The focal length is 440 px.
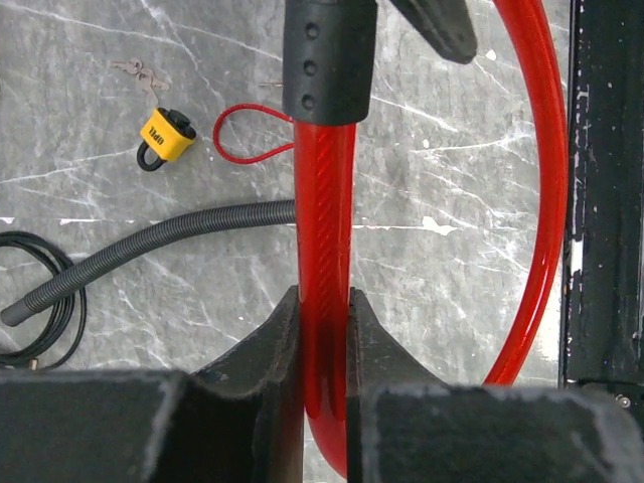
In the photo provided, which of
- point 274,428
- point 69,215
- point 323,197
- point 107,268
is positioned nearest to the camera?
point 274,428

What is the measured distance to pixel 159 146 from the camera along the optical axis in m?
0.461

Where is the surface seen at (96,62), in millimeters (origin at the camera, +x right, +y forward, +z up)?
(-255, 507, 203)

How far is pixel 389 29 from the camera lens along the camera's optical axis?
43.8 centimetres

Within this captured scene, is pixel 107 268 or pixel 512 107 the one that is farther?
pixel 107 268

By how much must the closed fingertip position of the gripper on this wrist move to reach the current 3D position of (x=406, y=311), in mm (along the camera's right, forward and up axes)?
(81, 284, -52)

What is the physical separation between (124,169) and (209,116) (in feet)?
0.380

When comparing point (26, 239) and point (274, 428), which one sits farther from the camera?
point (26, 239)

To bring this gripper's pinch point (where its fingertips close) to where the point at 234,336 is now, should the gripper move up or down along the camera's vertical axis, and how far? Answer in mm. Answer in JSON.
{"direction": "down", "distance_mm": 83}

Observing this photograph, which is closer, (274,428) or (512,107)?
(274,428)

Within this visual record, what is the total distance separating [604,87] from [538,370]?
279mm

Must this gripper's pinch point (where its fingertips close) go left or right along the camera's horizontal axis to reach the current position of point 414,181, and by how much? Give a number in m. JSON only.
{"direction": "right", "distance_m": 0.089}

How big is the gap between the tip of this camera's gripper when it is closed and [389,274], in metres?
0.295

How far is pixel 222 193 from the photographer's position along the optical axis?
1.557ft

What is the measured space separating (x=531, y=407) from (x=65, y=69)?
0.611m

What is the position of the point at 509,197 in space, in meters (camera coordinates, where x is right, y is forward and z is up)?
(0.184, 0.413, 0.043)

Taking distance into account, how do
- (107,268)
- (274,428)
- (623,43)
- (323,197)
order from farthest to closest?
(107,268) > (623,43) > (323,197) > (274,428)

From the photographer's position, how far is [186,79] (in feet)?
1.588

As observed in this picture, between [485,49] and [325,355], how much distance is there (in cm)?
41.0

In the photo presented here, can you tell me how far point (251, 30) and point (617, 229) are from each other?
16.59 inches

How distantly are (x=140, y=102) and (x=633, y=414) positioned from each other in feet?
1.780

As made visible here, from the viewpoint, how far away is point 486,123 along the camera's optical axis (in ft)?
1.371

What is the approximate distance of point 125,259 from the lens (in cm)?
47.7

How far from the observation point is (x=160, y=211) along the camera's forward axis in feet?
1.607

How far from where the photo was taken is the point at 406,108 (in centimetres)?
43.4

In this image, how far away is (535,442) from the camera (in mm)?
30

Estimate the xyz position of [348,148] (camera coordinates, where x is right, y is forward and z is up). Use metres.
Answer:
(0.006, 0.088, 0.019)
